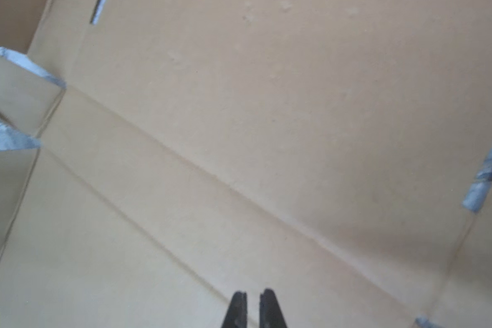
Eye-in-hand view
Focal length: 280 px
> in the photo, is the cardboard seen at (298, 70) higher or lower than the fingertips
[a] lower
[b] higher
b
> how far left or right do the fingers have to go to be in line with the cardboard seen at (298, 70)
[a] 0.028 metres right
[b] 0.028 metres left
a
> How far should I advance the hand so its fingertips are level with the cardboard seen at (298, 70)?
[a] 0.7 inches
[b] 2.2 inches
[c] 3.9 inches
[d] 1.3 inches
c
